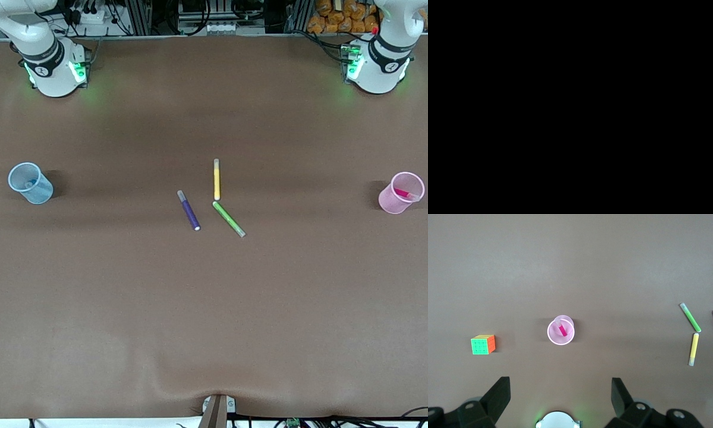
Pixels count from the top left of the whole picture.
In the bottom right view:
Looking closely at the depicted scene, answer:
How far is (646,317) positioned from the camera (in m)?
0.653

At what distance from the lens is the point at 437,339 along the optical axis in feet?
2.257

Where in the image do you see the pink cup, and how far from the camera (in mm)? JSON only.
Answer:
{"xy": [560, 331], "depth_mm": 647}

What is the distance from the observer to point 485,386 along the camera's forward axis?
2.370 ft

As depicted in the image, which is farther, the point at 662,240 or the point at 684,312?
the point at 684,312

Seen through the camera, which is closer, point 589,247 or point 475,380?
point 589,247

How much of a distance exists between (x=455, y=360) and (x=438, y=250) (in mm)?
424

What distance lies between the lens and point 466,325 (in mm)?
675

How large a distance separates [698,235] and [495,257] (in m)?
0.719

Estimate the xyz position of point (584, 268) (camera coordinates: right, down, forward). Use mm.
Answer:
(46, -197, 626)

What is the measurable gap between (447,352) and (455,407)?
0.253 meters

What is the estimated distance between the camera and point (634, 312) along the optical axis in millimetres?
651

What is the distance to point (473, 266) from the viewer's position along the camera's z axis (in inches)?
24.90

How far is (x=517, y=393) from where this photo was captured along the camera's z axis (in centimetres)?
72.5

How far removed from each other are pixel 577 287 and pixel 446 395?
71.7 cm

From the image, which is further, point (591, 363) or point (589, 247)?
point (591, 363)

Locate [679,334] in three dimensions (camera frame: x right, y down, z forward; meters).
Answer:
(0.415, 0.043, 0.661)

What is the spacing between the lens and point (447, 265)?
63.4 cm
